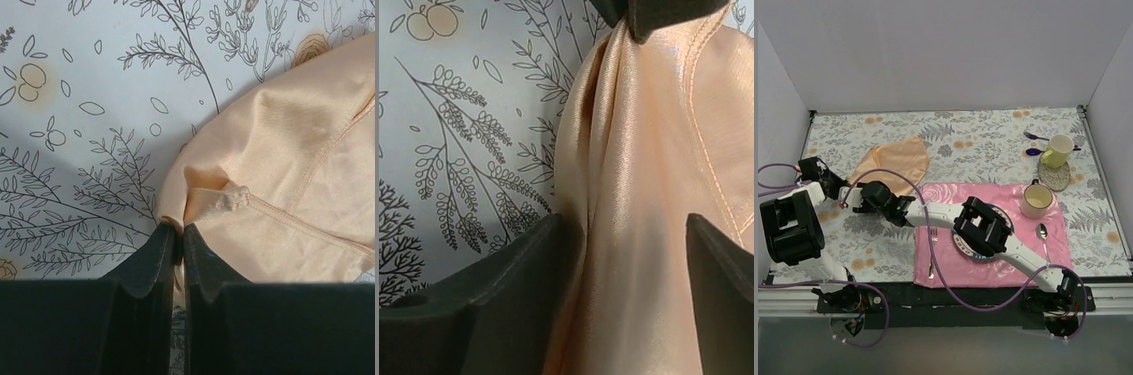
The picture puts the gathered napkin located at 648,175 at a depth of 0.153 meters.
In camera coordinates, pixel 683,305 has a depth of 0.160 meters.
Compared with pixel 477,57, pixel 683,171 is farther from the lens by 0.028 meters.
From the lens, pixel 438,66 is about 0.139 meters away.
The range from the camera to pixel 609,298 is 0.140 meters.
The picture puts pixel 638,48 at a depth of 0.147 meters.
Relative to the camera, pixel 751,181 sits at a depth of 0.206 meters.
